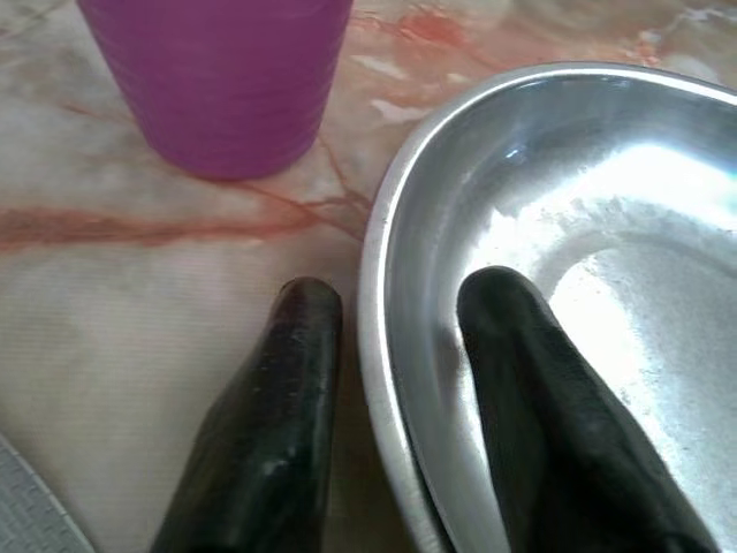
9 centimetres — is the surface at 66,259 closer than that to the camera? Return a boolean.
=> False
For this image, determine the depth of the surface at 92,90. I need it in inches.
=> 5.9
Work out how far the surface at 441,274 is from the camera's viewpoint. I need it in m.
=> 0.127
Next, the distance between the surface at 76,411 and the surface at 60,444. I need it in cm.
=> 0.7
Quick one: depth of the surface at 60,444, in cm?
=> 9.4
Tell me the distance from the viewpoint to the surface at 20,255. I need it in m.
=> 0.115
